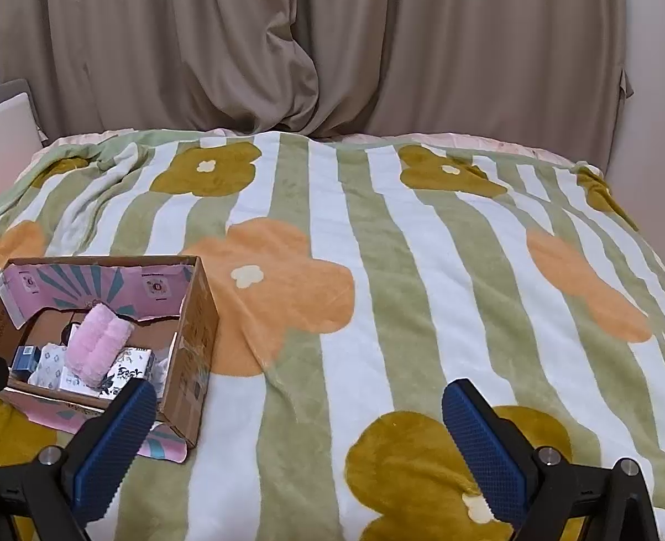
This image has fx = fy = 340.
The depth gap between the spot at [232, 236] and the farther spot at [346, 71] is 279 mm.
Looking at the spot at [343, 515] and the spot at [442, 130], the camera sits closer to the spot at [343, 515].
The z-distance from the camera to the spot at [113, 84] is 824 mm.
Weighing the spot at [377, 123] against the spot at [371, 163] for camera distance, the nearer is the spot at [371, 163].
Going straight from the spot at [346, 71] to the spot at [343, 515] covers 928 mm.
